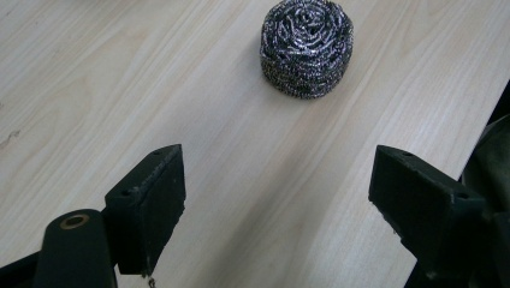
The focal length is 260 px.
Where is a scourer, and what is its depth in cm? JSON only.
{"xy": [307, 47], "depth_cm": 14.7}
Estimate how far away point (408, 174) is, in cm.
8.0
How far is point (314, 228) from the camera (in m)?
0.16
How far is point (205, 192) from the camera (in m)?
0.17
